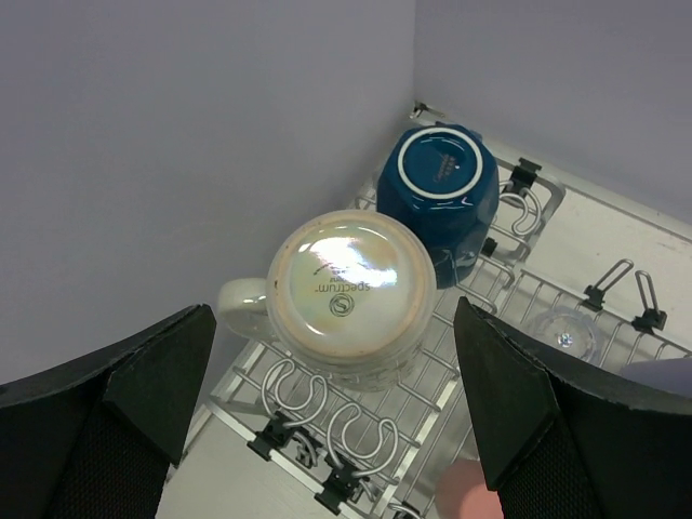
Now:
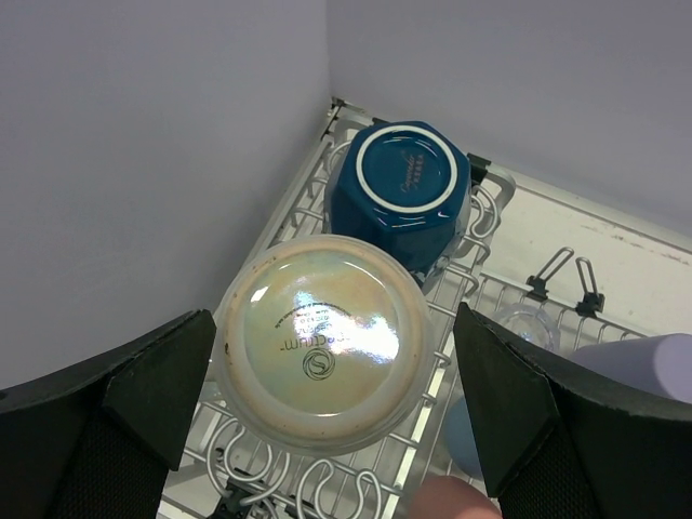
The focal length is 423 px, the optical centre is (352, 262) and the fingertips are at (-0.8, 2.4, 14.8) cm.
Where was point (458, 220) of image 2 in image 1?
[481, 209]
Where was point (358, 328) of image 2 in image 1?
[375, 282]
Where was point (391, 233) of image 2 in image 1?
[420, 214]
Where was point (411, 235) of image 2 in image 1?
[436, 217]
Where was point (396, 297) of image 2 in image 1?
[407, 262]
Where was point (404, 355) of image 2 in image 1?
[407, 305]
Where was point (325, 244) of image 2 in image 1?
[359, 216]
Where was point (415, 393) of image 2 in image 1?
[412, 338]
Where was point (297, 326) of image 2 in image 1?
[330, 276]
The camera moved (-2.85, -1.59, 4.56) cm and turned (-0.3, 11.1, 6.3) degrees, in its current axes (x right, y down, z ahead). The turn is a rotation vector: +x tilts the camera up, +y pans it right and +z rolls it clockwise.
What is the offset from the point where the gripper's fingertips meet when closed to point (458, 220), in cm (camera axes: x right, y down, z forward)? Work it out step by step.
In image 1: (481, 209)
Lens distortion: small
Without the rotation = (481, 209) rotated by (0.3, -11.1, -6.3) degrees = (389, 200)
Parallax in x = 389 - 458 = -69 px
Pixels from centre = 389 - 352 = 37 px
Depth = (focal length * move right - pixels from centre * move ahead) / parallax = (423 * (-2.85) - 37 * 4.56) / (-69) = (-1205.55 - 168.72) / (-69) = -1374.27 / (-69) = 19.9 cm
Right of the camera = (x - centre x) * depth / focal length = (458 - 352) * 19.9 / 423 = 5.0 cm
Down from the camera = (y - centre y) * depth / focal length = (220 - 262) * 19.9 / 423 = -2.0 cm
Offset = (right, down, depth) - fingertips = (5.0, -2.0, 19.9) - (-0.8, 2.4, 14.8) = (5.8, -4.4, 5.1) cm
Would closing now pinch that exact spot? no
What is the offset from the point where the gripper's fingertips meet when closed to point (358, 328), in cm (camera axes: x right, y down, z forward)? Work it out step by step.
In image 1: (375, 282)
Lens distortion: small
Without the rotation = (375, 282) rotated by (0.3, -11.1, -6.3) degrees = (295, 282)
Parallax in x = 295 - 358 = -63 px
Pixels from centre = 295 - 352 = -57 px
Depth = (focal length * move right - pixels from centre * move ahead) / parallax = (423 * (-2.85) - (-57) * 4.56) / (-63) = (-1205.55 - (-259.92)) / (-63) = -945.63 / (-63) = 15.0 cm
Right of the camera = (x - centre x) * depth / focal length = (358 - 352) * 15.0 / 423 = 0.2 cm
Down from the camera = (y - centre y) * depth / focal length = (328 - 262) * 15.0 / 423 = 2.3 cm
Offset = (right, down, depth) - fingertips = (0.2, 2.3, 15.0) - (-0.8, 2.4, 14.8) = (1.0, -0.1, 0.2) cm
Would closing now pinch that exact spot? yes
